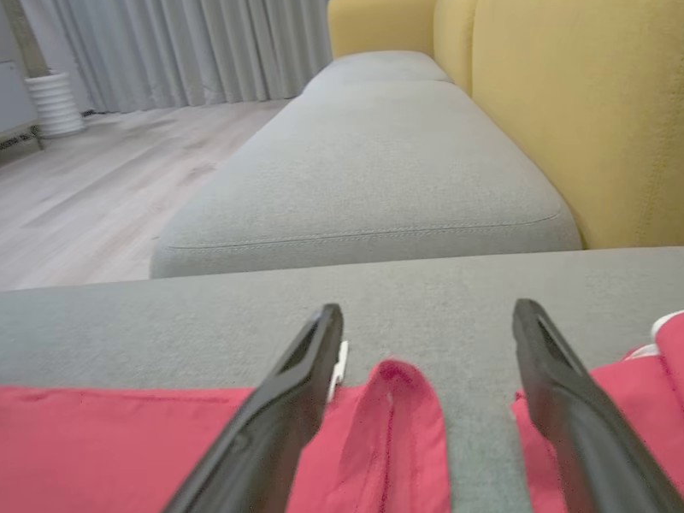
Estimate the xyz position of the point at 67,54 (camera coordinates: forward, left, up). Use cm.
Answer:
(346.3, 195.5, 145.7)

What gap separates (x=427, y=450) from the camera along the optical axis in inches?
6.94

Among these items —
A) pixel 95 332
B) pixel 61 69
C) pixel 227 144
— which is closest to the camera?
pixel 95 332

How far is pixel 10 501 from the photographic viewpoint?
7.48 inches

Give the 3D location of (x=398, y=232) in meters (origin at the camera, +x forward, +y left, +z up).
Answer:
(0.496, -0.067, 0.028)

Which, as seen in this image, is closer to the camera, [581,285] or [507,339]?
[507,339]

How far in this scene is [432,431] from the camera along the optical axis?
0.18m

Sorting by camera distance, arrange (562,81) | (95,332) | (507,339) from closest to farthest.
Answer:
(507,339), (95,332), (562,81)

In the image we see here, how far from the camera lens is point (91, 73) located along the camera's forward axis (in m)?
3.56

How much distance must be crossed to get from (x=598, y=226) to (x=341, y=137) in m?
0.45

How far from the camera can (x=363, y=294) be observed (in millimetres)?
313

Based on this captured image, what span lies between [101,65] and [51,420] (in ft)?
13.05

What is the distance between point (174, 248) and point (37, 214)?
60.52 inches

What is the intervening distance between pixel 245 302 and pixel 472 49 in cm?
135.7

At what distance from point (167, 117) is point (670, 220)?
336.6 cm

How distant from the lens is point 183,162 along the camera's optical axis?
85.24 inches

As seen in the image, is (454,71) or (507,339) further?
(454,71)

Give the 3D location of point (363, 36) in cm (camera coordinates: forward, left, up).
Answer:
(251.1, -13.2, 126.6)

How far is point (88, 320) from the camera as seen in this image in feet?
1.11

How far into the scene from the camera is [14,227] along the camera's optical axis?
1.67m

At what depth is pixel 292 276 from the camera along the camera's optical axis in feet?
1.21

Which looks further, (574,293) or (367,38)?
(367,38)

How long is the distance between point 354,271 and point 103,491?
0.22m
